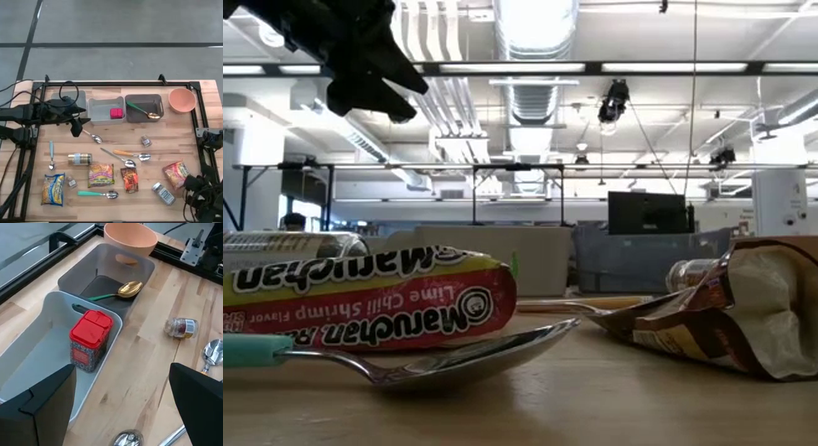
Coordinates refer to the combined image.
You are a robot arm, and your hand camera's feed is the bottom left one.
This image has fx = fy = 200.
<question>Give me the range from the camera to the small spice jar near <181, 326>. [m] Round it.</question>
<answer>approx. 0.41 metres</answer>
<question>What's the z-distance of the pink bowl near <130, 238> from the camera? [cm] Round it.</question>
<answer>approx. 59 centimetres</answer>
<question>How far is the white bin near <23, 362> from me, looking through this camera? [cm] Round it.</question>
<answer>approx. 33 centimetres</answer>
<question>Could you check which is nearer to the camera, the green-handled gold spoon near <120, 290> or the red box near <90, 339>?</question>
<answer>the red box</answer>
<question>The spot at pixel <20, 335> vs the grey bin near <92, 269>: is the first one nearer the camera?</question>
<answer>yep</answer>
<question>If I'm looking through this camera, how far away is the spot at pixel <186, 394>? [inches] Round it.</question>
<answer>approx. 4 inches</answer>
